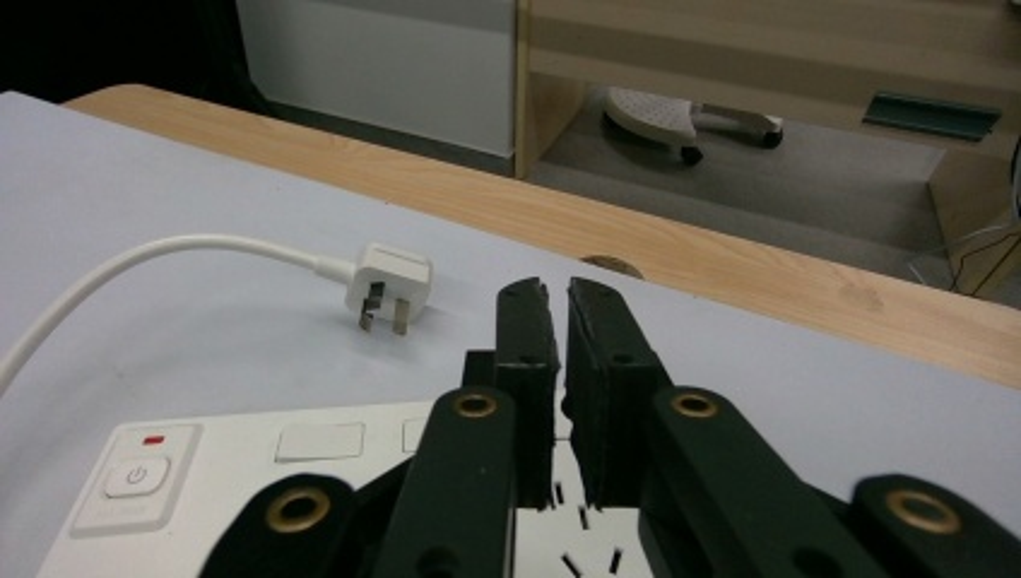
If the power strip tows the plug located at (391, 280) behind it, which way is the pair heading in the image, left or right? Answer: Left.
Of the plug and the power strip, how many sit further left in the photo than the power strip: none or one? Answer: None.
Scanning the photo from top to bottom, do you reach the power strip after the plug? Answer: Yes.
